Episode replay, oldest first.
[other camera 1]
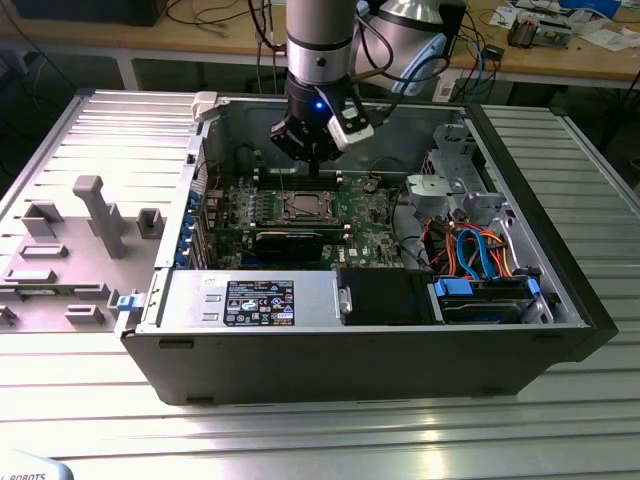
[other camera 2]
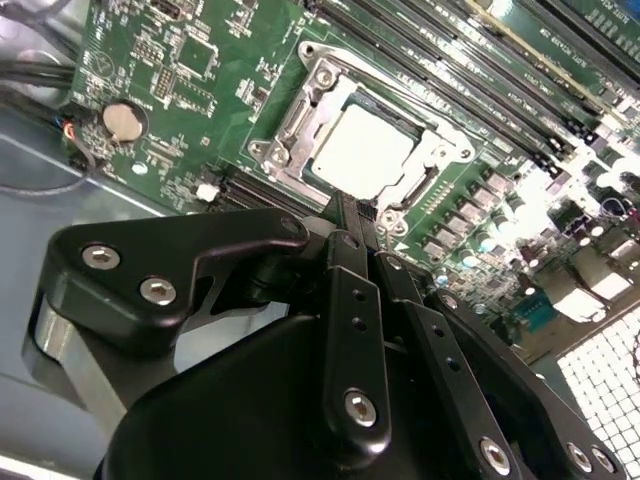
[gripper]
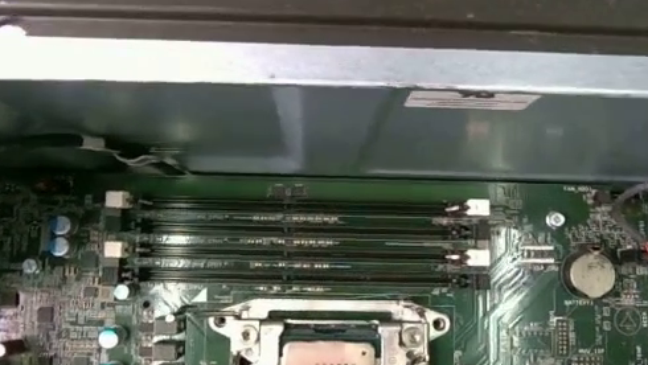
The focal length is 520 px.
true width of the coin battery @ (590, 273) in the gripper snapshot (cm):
2.3
